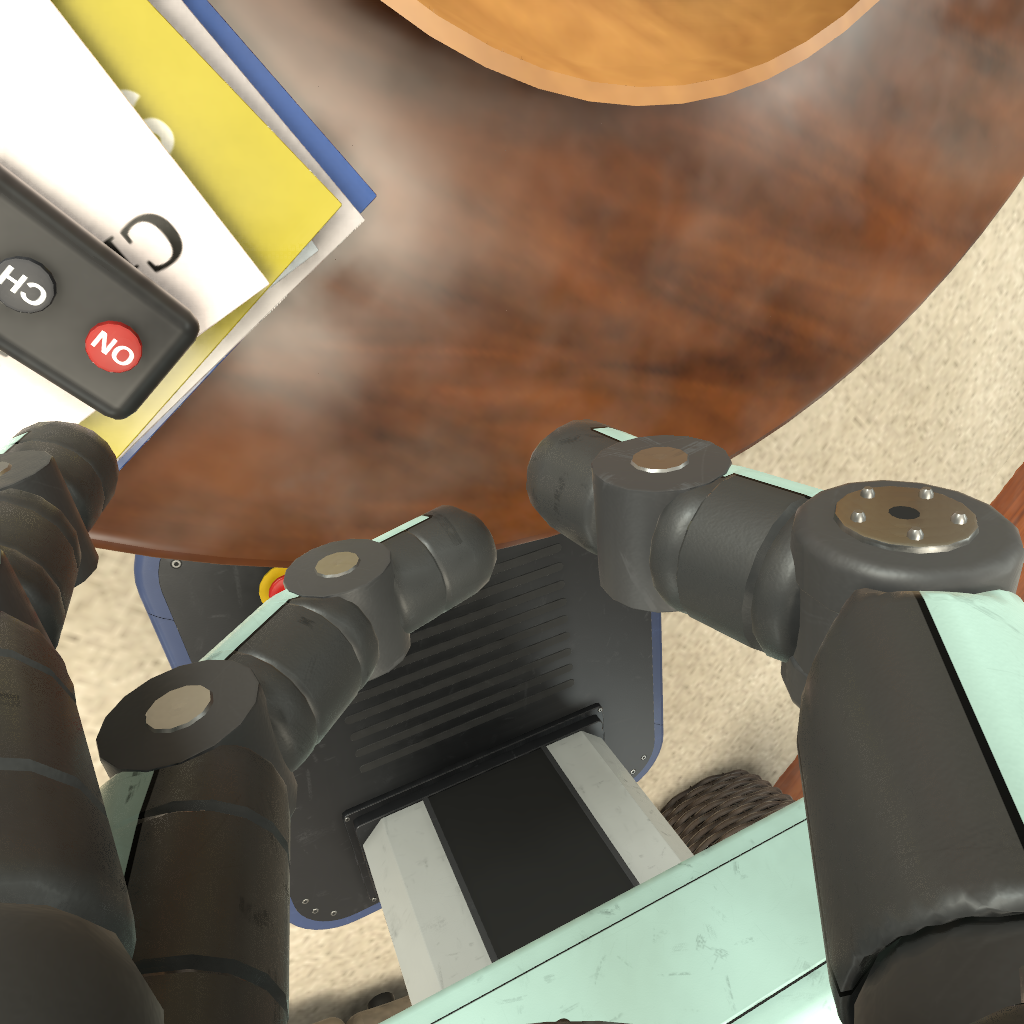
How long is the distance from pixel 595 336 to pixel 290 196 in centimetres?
15.9

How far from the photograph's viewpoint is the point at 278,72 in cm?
25.9

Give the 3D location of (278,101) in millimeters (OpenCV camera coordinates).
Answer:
(-84, -147, 255)

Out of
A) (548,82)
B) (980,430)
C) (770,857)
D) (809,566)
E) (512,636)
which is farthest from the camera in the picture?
(980,430)

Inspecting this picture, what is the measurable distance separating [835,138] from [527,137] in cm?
17.6

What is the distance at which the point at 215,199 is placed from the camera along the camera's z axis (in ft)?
0.808

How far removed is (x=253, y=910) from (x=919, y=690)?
0.075 m

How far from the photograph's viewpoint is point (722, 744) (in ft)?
4.619

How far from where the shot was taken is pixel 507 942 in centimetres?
60.1

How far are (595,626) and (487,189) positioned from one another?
1.787 ft

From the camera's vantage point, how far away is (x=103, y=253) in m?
0.219

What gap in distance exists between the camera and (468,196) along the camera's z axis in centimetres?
30.3

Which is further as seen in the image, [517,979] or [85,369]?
[517,979]

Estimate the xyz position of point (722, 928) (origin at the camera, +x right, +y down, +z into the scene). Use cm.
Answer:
(8.8, 17.5, 29.9)

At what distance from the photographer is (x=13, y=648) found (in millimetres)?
76

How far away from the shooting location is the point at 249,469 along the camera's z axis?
12.23 inches

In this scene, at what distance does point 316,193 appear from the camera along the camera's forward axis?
0.848 feet

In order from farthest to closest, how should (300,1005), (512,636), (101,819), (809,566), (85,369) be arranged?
(300,1005) > (512,636) > (85,369) > (809,566) > (101,819)

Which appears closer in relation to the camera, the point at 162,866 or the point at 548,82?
the point at 162,866

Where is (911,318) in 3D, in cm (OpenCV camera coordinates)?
(64.9, -31.4, 115.7)

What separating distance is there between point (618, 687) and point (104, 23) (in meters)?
0.746

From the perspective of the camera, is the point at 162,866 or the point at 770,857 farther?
the point at 770,857

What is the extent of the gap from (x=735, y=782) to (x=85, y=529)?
147.7 cm
